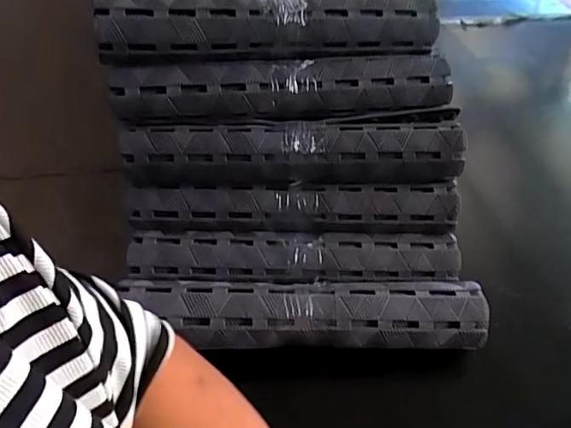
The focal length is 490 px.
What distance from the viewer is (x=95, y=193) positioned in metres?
0.587

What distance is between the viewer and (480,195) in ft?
3.294

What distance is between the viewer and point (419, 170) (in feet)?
1.893

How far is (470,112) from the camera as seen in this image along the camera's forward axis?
42.95 inches

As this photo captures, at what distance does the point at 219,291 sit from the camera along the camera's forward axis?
532 mm

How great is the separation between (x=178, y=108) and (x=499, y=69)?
798mm

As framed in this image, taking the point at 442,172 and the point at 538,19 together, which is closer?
the point at 442,172

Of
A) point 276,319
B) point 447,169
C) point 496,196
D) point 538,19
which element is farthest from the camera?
point 538,19

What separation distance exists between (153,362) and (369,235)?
1.165 feet

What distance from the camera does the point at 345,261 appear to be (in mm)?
591

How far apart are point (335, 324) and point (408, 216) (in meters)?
0.167

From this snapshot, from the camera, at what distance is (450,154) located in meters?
0.560

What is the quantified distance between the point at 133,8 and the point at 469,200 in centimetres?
75.0

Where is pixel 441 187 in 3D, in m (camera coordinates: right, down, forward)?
(0.189, -0.032, 0.598)

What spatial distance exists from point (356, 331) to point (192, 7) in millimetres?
400

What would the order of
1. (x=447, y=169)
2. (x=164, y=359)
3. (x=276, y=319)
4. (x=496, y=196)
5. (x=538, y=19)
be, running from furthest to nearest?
(x=538, y=19), (x=496, y=196), (x=447, y=169), (x=276, y=319), (x=164, y=359)

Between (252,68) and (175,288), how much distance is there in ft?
0.868

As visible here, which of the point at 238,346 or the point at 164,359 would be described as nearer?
the point at 164,359

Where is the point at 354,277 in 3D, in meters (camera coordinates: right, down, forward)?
(0.083, 0.076, 0.586)

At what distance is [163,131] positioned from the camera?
57.2 centimetres

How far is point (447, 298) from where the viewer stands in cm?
53.2

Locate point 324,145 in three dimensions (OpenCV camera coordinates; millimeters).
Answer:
(44, -79, 561)

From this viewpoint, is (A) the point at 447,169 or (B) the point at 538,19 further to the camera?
(B) the point at 538,19
